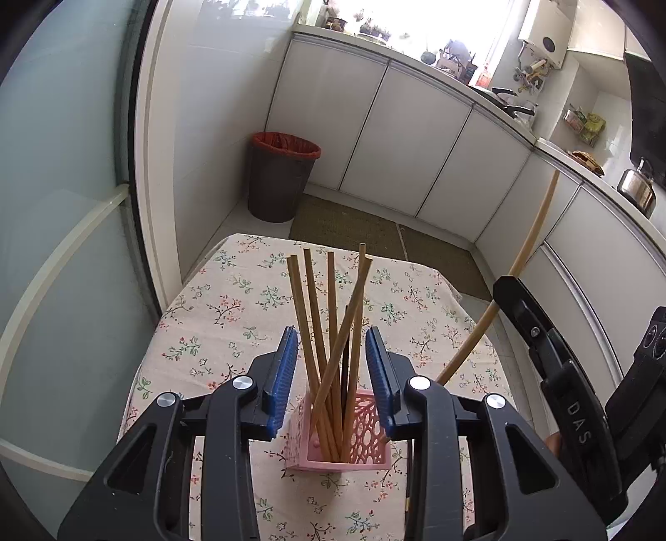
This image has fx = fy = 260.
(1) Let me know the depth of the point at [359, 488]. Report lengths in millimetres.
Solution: It's 216 mm away.
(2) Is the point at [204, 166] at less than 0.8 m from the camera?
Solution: Yes
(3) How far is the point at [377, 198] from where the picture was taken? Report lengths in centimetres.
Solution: Close to 116.8 cm.
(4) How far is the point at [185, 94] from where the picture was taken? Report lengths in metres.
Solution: Around 0.330 m.
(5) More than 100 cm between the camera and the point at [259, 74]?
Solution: No
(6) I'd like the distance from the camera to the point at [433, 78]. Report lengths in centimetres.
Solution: The point at [433, 78] sits about 75.1 cm away.
